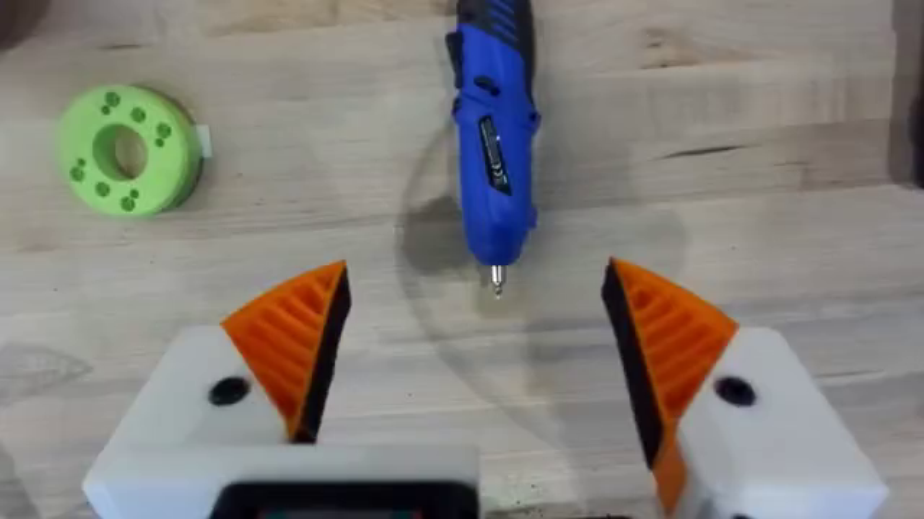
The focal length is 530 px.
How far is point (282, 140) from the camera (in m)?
0.372
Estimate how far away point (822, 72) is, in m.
0.359
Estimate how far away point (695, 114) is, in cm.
36.5
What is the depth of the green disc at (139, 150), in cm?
34.5
